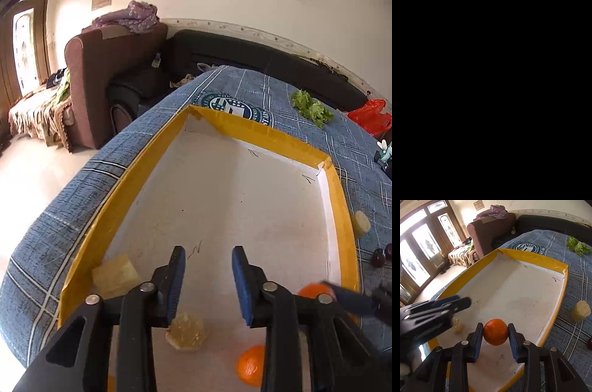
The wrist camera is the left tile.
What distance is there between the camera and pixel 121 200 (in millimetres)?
145

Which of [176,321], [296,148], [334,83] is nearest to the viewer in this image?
[176,321]

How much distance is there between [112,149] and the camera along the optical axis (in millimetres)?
215

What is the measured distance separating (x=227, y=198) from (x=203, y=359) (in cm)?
15.6

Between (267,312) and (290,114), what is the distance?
42.4 centimetres

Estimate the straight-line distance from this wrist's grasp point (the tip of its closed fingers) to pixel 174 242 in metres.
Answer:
0.039

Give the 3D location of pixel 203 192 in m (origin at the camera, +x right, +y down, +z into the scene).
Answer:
(0.008, -0.003, 0.193)

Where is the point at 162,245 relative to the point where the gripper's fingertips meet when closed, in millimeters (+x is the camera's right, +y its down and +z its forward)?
(-38, 2, 25)

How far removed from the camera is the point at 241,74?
0.468 meters

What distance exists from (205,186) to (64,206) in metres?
0.153

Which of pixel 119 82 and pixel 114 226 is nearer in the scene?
pixel 114 226

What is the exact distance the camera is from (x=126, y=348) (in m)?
0.042

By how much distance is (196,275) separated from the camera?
0.141m

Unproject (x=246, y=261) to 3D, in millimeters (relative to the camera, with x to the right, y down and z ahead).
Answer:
(28, 36, 94)

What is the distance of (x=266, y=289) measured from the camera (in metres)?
0.070

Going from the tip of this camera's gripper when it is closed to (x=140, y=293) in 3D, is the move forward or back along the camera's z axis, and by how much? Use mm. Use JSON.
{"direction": "back", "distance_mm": 56}

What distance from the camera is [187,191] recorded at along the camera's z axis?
0.191 m

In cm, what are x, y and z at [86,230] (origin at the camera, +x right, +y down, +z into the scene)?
(-10.1, 3.1, 14.6)

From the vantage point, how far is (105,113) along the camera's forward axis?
3.679 ft

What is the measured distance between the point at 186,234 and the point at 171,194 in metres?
0.045

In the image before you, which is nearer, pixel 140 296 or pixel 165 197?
pixel 140 296

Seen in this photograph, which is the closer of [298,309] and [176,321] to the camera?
[298,309]

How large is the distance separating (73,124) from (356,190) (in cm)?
157.2

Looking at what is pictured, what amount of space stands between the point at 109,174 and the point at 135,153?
0.135 ft

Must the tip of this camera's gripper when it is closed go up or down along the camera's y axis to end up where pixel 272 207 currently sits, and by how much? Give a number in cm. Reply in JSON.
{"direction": "up", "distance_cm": 2.6}

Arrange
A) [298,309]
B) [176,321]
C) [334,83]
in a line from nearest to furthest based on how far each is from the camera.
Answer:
[298,309]
[176,321]
[334,83]

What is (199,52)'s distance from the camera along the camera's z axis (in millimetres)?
1130
